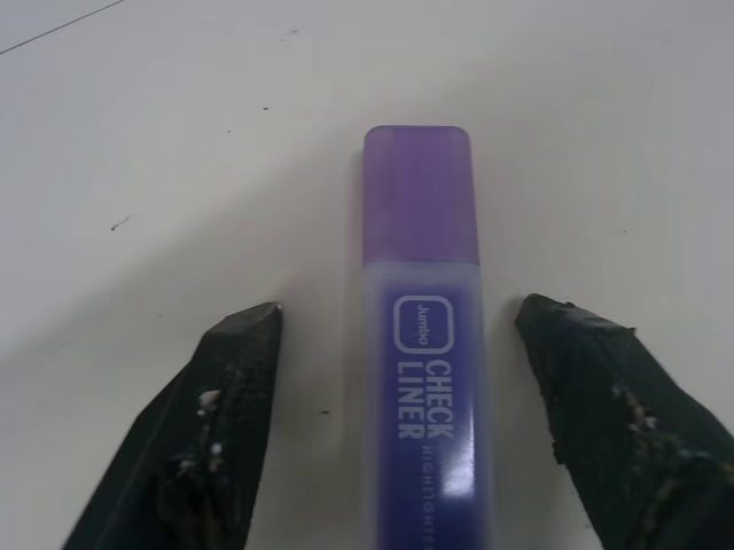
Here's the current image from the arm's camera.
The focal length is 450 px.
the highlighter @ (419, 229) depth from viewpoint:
97 mm
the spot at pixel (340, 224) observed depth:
113 mm
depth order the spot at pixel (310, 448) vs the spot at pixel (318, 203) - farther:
the spot at pixel (318, 203)
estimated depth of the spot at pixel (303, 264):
110 mm
